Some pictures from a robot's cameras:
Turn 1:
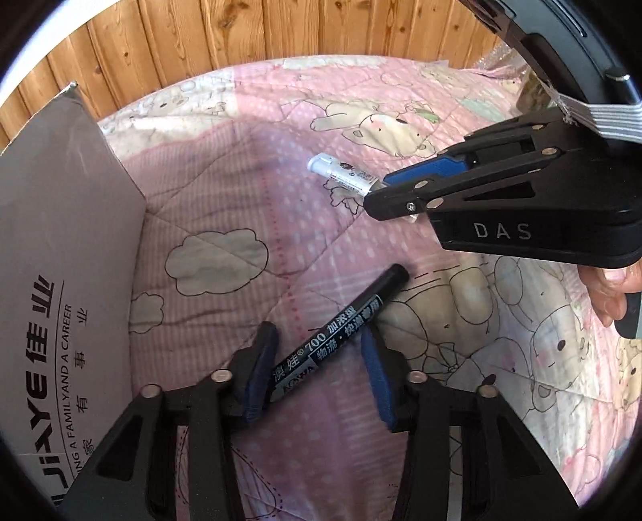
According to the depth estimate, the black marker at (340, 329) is 11.5 cm from the camera.
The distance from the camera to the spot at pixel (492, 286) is 13.6 cm.
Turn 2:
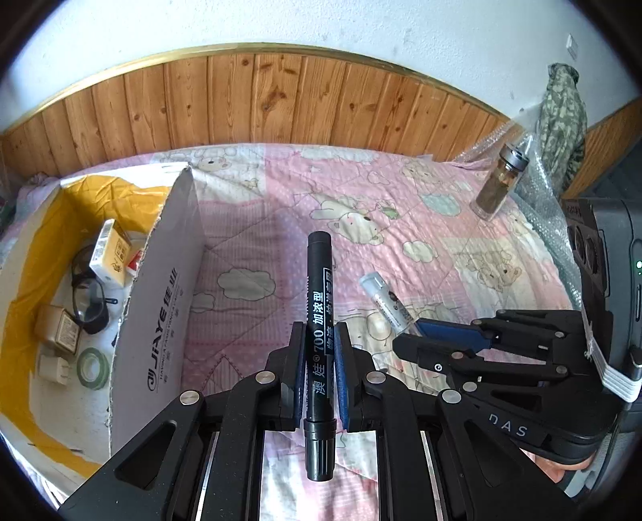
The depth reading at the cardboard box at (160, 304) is 16.2 cm.
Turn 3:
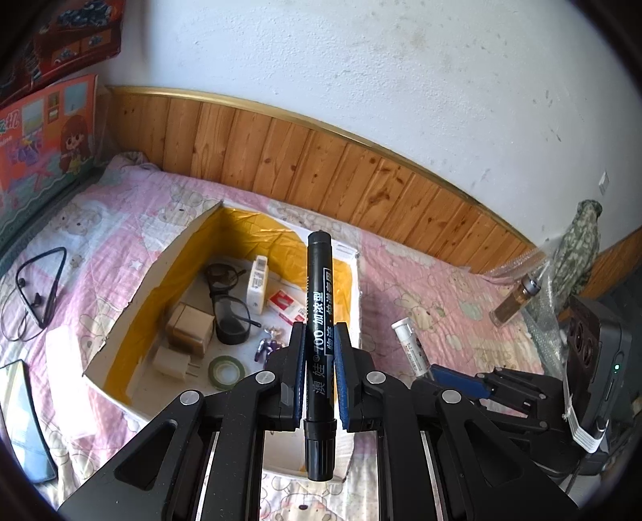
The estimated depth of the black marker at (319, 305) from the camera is 12.2 cm.
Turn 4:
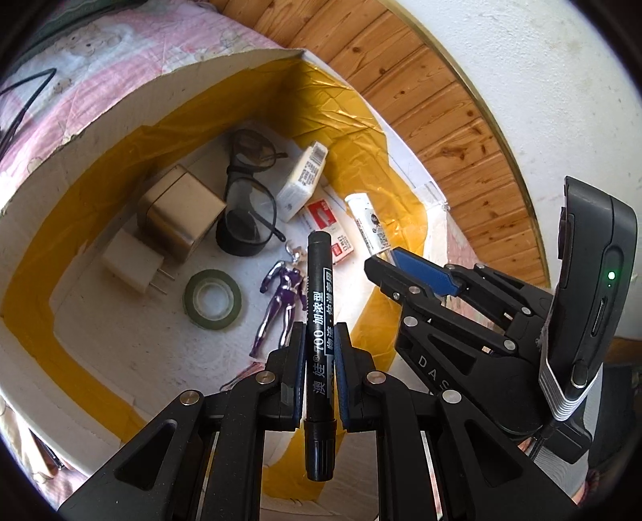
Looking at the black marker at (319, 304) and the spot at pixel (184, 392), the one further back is the black marker at (319, 304).
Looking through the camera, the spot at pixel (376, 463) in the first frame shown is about 9.3 cm away.
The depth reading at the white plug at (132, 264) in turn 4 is 13.8 cm.
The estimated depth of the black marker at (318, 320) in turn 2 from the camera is 11.9 cm.
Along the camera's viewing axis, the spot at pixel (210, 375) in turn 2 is 21.1 cm out.
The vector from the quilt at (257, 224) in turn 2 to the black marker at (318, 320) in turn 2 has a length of 25.2 cm.
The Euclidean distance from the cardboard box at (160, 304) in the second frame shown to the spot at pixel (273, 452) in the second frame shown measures 16.3 cm.
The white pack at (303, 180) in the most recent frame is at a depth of 21.0 cm.
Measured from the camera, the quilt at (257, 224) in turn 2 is 34.0 cm away.
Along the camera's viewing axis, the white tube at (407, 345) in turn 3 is 17.3 cm out.
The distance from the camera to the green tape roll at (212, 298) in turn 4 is 18.4 cm.
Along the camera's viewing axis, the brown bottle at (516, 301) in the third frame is 55.3 cm out.
